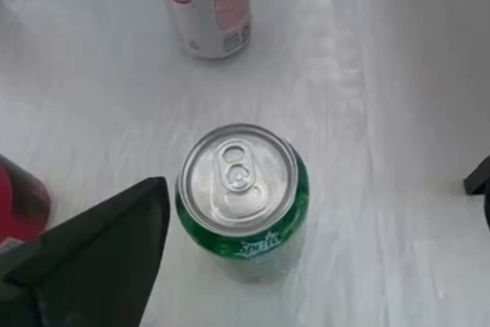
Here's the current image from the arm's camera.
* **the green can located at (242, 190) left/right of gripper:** Left.
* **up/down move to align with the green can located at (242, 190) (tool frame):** Down: 4.2 centimetres.
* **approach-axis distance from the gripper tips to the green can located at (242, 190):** 8.5 centimetres.
